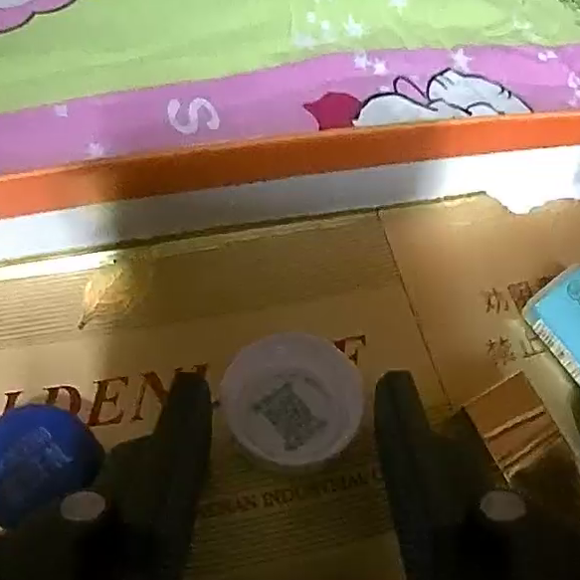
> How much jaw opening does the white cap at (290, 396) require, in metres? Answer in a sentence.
A grasp on the white cap at (290, 396) requires a jaw opening of about 0.030 m.
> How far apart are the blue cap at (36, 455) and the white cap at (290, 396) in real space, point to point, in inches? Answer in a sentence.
Measured point to point, the blue cap at (36, 455) and the white cap at (290, 396) are 2.2 in apart.
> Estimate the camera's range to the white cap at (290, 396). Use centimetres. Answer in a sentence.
The camera is separated from the white cap at (290, 396) by 12.6 cm.
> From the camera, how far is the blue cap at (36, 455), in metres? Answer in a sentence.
Looking through the camera, the blue cap at (36, 455) is about 0.109 m away.
